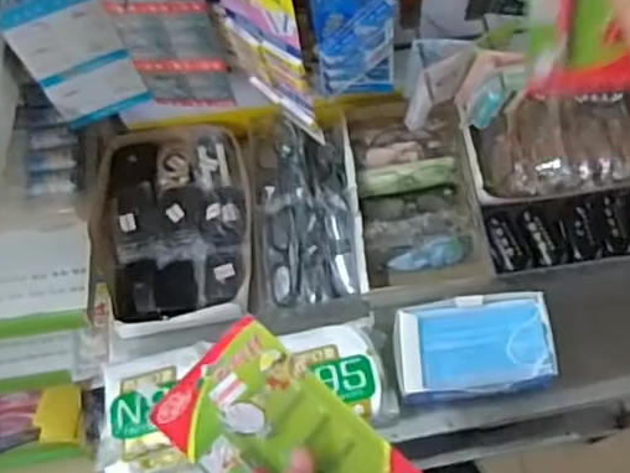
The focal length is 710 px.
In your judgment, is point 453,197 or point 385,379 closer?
point 385,379

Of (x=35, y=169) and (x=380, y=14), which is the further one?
(x=35, y=169)

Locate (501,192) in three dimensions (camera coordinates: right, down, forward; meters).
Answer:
(0.259, -0.061, 0.963)

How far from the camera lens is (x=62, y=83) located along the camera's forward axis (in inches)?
32.59

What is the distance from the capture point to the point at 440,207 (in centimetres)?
97.2

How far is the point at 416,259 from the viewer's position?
95.9cm

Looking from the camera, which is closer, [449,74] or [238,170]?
[449,74]

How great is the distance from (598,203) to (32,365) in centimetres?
99.0

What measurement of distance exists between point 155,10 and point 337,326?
1.422 feet

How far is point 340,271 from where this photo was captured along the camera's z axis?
94.7 centimetres

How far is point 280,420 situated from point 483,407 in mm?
422

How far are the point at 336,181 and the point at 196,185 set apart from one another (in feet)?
0.641

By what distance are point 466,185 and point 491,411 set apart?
294mm

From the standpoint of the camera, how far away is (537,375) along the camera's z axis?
2.753 feet

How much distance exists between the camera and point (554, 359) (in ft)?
2.779

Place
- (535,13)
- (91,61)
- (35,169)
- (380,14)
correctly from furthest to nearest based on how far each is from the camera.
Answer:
(35,169) > (91,61) > (380,14) > (535,13)

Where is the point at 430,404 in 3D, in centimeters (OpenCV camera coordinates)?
(14.1, 19.8, 86.7)

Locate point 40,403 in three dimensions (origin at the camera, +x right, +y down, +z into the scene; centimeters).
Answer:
(-54.0, 32.5, 156.4)

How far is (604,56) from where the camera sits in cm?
41.0

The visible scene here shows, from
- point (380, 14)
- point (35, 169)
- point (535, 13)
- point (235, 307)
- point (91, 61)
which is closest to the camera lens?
point (535, 13)

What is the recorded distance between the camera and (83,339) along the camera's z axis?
1208 millimetres

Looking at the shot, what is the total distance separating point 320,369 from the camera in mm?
858

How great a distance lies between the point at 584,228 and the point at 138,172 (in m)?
0.619
